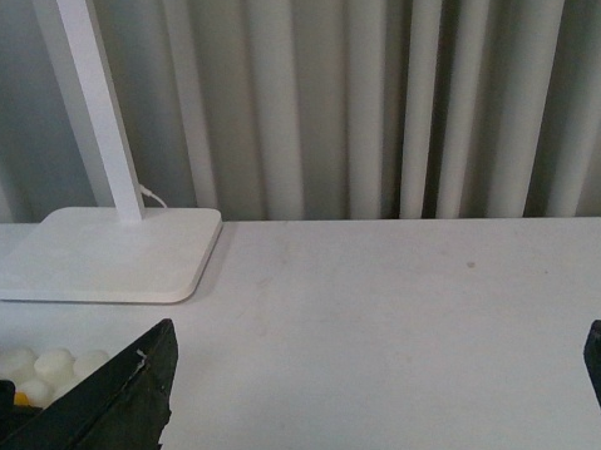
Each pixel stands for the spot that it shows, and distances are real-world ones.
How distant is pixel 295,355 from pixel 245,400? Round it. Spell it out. two inches
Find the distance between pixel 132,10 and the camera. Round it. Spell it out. twenty-one inches
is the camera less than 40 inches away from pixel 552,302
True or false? true
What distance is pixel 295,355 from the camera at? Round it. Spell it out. sixteen inches
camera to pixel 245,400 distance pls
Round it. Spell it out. fifteen inches
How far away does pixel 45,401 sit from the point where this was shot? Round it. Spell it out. fourteen inches
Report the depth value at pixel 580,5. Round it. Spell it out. nineteen inches
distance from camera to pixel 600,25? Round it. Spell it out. nineteen inches
